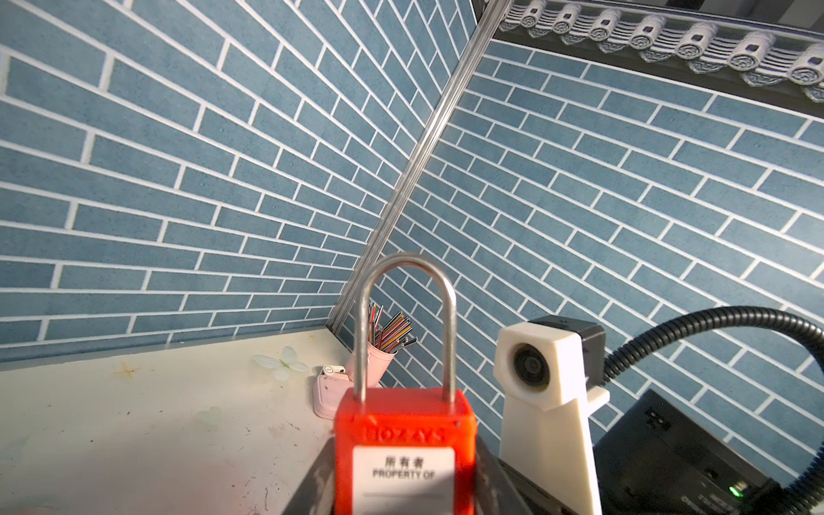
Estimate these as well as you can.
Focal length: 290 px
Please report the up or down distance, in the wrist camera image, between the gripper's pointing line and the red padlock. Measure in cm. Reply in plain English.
From the hand camera's perspective, the red padlock is offset from the gripper centerline by 2 centimetres up.
